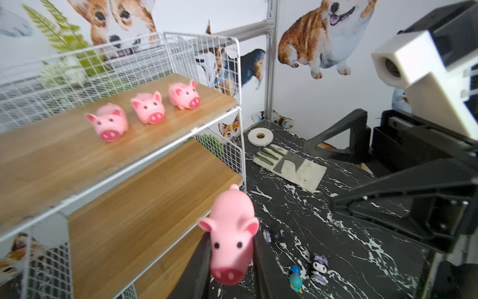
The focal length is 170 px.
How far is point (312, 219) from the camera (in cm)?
51.7
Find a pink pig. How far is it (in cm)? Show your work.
Location: (231, 223)
Endpoints: (211, 240), (258, 227)
Size in pixels = sqrt((258 - 211)^2 + (240 - 227)^2) = 49 px
Real size ≈ 2.5 cm
Depth = focal length * real size / size in pixels = 170 * 2.5 / 49 = 8.7 cm
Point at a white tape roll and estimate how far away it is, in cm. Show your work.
Location: (261, 136)
Endpoints: (248, 137), (273, 137)
Size in pixels = 273 - 248 = 25 px
Real size ≈ 12.1 cm
Depth = focal length * real size / size in pixels = 170 * 12.1 / 25 = 82.3 cm
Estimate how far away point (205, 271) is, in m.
0.069
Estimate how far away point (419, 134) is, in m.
0.139
